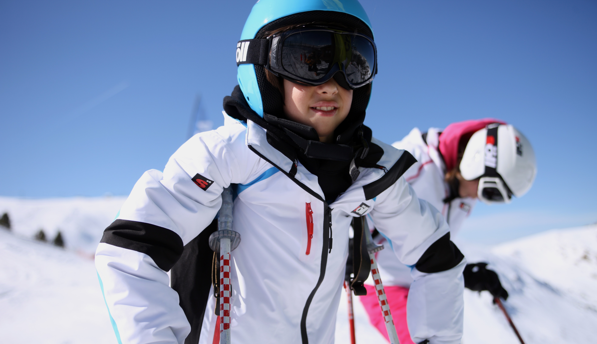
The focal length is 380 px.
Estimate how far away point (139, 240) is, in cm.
47.1
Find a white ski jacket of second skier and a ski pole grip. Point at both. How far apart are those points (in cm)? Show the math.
White ski jacket of second skier: pixel (428, 192), depth ≈ 109.8 cm
Ski pole grip: pixel (225, 224), depth ≈ 56.9 cm
Gap across the image ≈ 48.8 cm
Depth gap = 109.8 - 56.9 = 52.9 cm
Straight-line distance = √(gap across the image² + depth gap²) = √(48.8² + 52.9²) = 72.0 cm
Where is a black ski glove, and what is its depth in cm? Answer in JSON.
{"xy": [483, 280], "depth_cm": 106.4}
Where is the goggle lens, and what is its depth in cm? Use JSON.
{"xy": [327, 54], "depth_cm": 60.0}
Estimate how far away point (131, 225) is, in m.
0.474
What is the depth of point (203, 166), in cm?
52.9
